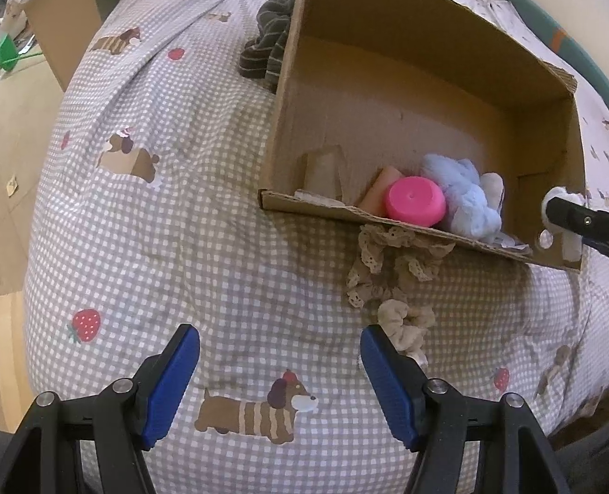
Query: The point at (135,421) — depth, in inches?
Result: 2.3
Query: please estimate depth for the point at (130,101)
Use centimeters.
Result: 21.8
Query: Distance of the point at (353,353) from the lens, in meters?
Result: 0.188
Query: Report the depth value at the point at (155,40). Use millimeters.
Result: 249
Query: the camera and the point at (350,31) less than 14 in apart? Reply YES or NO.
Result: YES
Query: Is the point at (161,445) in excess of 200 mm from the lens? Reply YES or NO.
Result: NO
